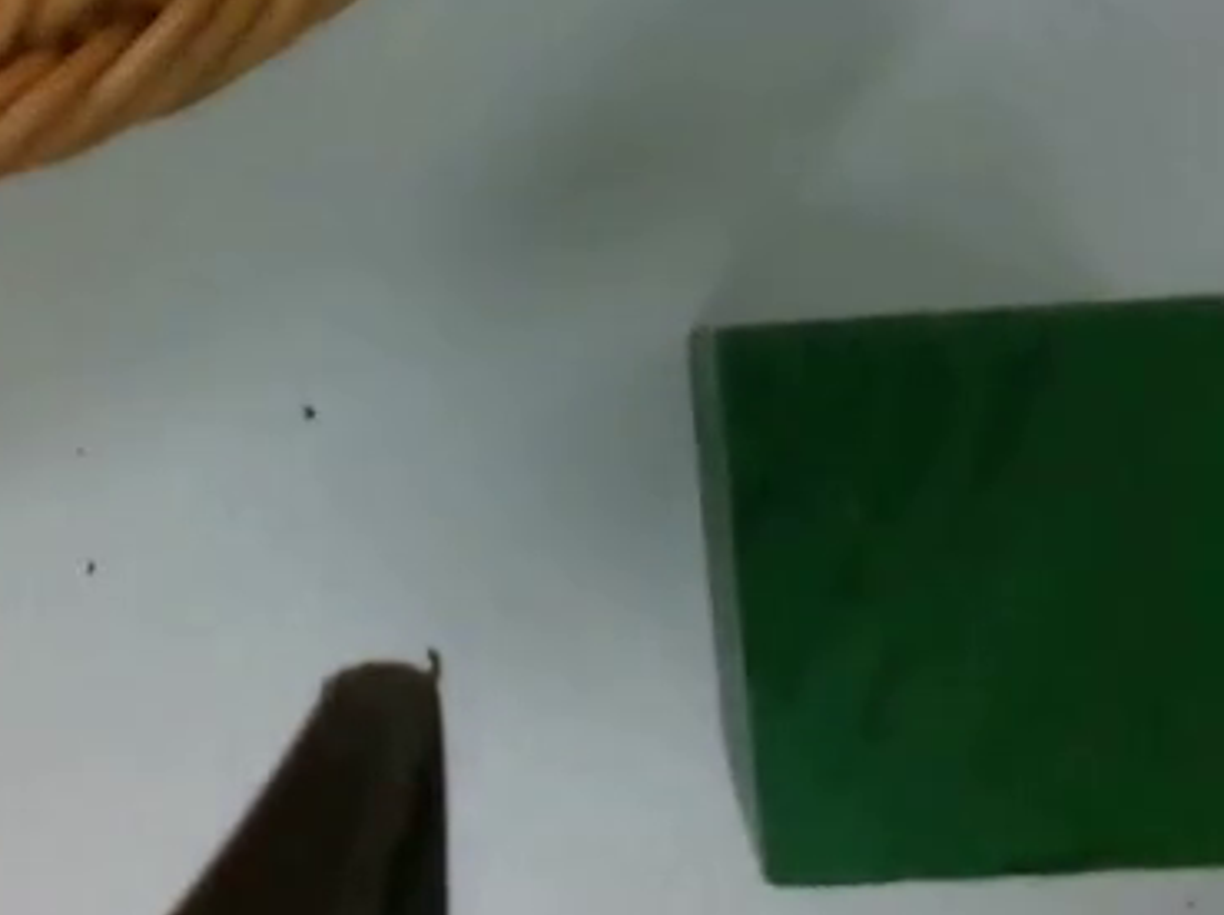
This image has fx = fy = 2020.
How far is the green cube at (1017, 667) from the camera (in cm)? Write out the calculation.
Real size: about 4.8 cm
Opposite edges: (990, 309), (1033, 874)
Size in the image = sqrt((1033 - 990)^2 + (874 - 309)^2) = 567 px
Depth = focal length * real size / size in the image = 2020 * 4.8 / 567 = 17.1 cm
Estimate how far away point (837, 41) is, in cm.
23.0
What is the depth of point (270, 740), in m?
0.225
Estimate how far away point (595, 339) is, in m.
0.227
